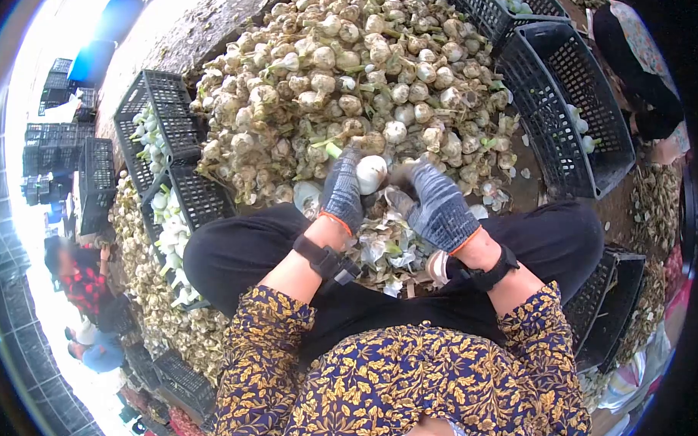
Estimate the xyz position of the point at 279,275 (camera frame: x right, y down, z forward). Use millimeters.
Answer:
(-86, 73, 280)

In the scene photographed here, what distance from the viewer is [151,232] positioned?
667mm

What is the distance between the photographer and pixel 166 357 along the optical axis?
1018 millimetres

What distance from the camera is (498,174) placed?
57.7 centimetres

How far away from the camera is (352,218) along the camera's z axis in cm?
31.1

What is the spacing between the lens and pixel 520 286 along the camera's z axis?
0.751 feet

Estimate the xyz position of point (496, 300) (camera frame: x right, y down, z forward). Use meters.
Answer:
(0.195, 0.107, 0.250)

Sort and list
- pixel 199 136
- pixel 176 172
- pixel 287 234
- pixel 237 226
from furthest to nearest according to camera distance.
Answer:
pixel 199 136, pixel 176 172, pixel 287 234, pixel 237 226

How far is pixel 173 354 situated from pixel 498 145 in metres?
2.023

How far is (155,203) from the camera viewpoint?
0.617 metres

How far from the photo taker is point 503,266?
23.8 cm

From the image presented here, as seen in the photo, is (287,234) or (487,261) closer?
(487,261)

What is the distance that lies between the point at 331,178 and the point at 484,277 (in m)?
0.236

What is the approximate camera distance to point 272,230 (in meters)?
0.355

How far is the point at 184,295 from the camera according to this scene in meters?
0.641

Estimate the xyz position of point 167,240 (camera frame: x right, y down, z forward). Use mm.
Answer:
(-588, 73, 593)

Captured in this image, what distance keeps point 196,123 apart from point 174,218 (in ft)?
1.339

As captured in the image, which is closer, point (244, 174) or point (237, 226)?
point (237, 226)

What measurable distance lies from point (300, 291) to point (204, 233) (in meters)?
0.159

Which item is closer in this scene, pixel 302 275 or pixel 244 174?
pixel 302 275

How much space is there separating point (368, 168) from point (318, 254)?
0.130 m

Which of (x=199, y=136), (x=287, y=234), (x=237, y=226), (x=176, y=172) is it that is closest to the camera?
(x=237, y=226)

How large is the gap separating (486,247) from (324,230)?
0.670 feet
